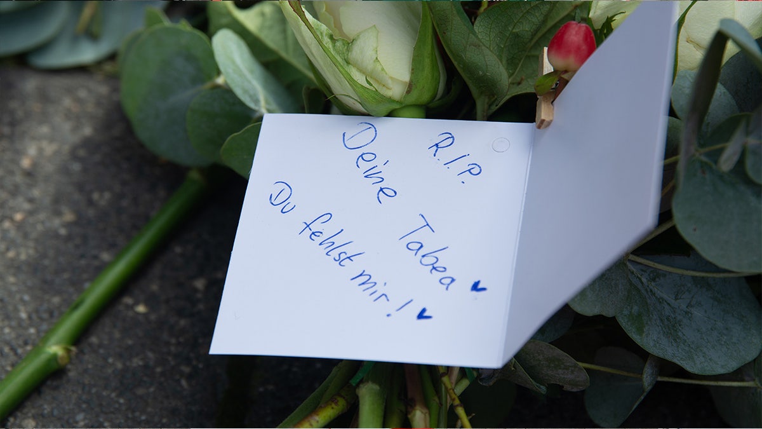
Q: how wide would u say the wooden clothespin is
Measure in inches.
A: 0.2 in
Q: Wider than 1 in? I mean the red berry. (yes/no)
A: no
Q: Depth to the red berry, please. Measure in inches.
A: 11.6 in
